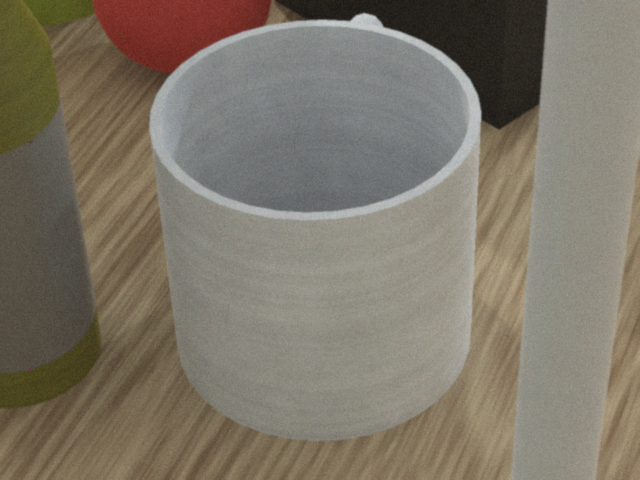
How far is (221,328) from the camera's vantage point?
430 millimetres

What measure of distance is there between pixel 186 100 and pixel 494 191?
12.9 cm

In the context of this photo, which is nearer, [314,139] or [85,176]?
[314,139]

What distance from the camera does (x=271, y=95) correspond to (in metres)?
0.470

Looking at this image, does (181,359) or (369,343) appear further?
(181,359)

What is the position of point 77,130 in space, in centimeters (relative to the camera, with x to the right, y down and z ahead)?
(-8.7, -3.9, 56.0)

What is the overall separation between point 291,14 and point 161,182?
0.686ft

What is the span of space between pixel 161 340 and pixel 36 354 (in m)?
0.045

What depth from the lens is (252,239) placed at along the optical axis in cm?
40.0

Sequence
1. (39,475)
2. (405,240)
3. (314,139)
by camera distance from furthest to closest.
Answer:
(314,139) > (39,475) > (405,240)

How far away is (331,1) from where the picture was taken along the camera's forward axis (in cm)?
59.0

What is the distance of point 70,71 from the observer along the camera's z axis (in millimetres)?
588

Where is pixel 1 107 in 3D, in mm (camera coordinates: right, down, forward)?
(-80, -33, 393)

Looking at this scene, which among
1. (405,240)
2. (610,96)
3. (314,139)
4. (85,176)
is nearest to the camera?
(610,96)

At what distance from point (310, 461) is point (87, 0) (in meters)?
0.248

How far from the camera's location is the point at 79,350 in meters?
0.461

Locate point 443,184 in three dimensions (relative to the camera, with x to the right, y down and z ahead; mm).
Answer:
(32, -14, 403)

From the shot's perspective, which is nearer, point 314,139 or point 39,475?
point 39,475

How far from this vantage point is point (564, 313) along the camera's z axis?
0.230 m

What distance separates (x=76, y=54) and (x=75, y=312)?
173mm

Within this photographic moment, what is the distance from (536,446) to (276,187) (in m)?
0.253

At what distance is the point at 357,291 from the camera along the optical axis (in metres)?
0.410

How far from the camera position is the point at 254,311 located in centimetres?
41.7
